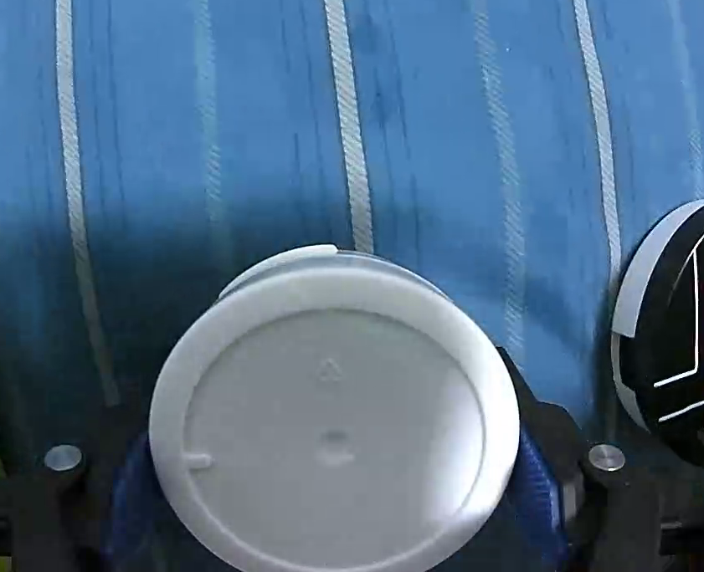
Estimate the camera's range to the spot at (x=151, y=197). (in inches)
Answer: about 4.6 inches
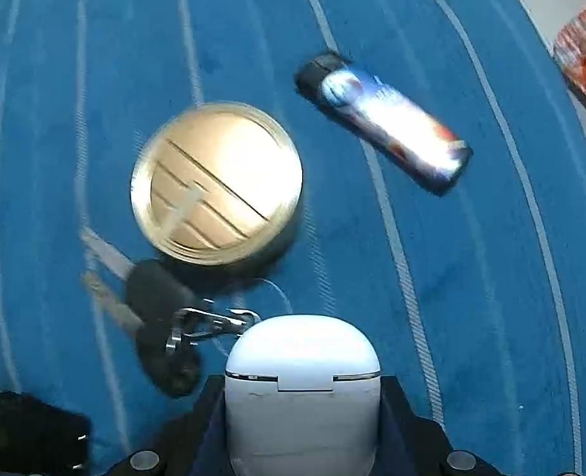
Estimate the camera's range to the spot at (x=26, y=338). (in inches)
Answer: about 6.3 inches
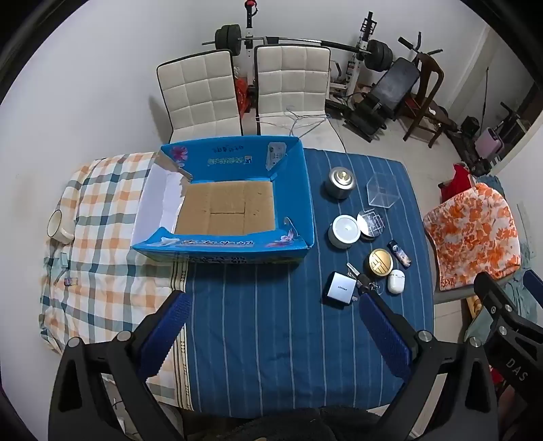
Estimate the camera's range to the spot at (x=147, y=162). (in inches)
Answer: about 21.0 inches
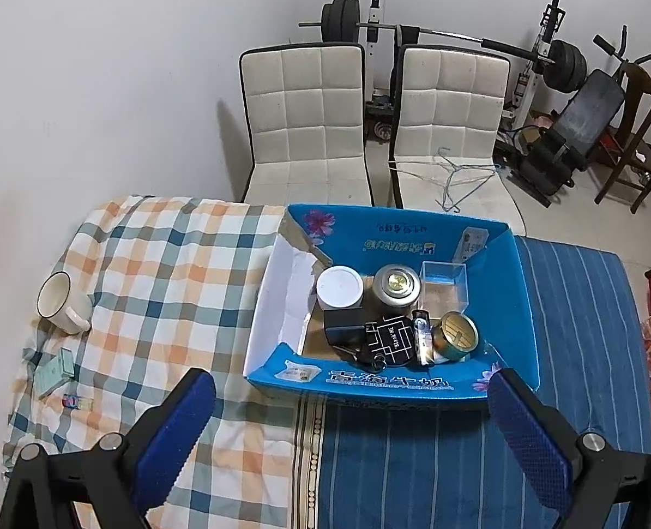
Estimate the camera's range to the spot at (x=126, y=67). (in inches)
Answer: about 23.2 inches
